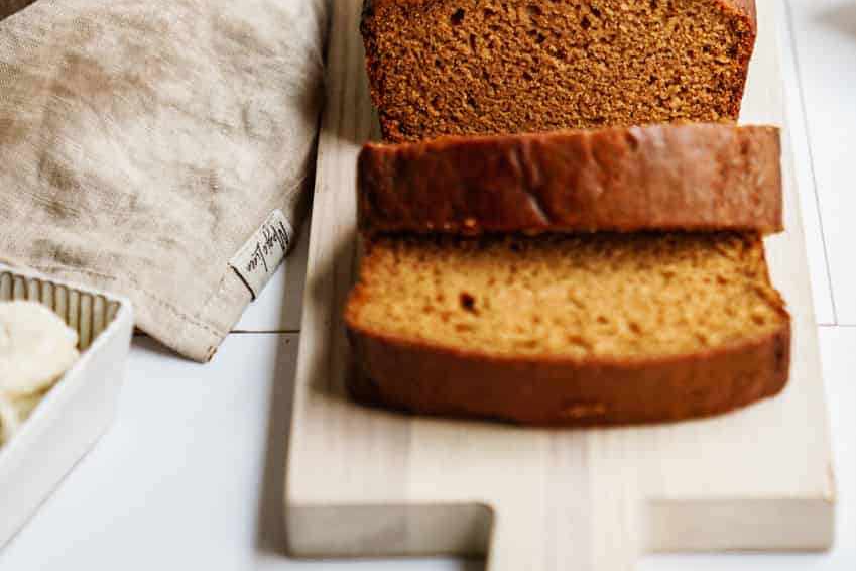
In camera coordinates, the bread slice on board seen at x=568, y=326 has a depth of 66.5cm.
